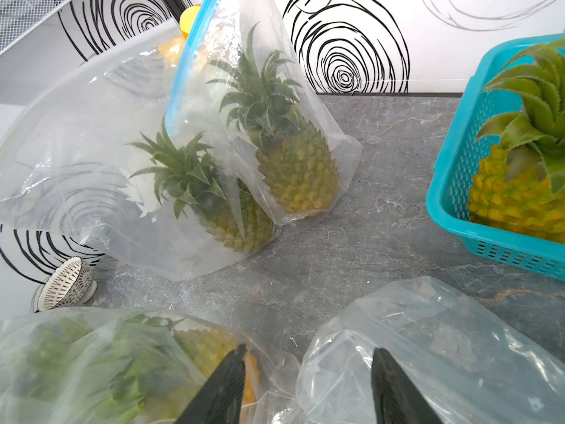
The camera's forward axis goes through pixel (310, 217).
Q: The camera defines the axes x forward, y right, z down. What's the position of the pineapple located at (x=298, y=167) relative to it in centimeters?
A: (34.1, -1.2, -6.1)
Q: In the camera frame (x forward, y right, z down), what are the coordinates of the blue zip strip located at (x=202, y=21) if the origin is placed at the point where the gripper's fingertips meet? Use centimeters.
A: (14.3, -9.9, -22.2)
